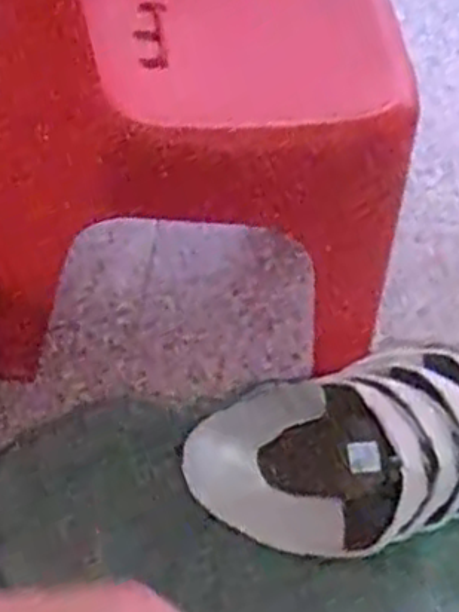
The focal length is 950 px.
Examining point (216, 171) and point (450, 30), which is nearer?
point (216, 171)

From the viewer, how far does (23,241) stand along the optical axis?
85.6 cm

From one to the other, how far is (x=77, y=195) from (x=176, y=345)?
0.250 meters

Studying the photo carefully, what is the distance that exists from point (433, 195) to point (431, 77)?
301 millimetres

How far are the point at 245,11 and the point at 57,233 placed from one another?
0.980ft

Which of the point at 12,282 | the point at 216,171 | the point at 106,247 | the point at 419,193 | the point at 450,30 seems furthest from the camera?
the point at 450,30

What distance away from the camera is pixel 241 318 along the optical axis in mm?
1052

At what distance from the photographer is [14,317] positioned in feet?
2.973

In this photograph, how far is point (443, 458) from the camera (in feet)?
2.874

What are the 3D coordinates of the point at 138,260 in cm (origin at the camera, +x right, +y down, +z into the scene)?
(-10.3, -5.1, 108.0)

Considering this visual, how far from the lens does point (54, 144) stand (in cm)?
77.3

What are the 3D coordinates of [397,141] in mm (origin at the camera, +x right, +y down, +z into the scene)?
(144, -141, 827)

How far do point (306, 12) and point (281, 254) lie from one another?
27.0 cm

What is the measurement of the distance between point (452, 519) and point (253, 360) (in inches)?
9.81

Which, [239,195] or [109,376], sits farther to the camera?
[109,376]

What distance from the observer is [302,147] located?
0.799 m

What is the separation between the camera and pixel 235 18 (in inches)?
36.51

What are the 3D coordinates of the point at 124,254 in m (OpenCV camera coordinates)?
(-0.120, -0.058, 1.079)

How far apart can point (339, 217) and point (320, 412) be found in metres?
0.178

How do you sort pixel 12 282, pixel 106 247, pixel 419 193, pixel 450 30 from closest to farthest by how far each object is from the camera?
pixel 12 282 → pixel 106 247 → pixel 419 193 → pixel 450 30

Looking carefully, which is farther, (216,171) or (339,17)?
(339,17)

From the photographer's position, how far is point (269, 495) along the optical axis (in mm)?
868

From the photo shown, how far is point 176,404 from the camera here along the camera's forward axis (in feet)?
3.189
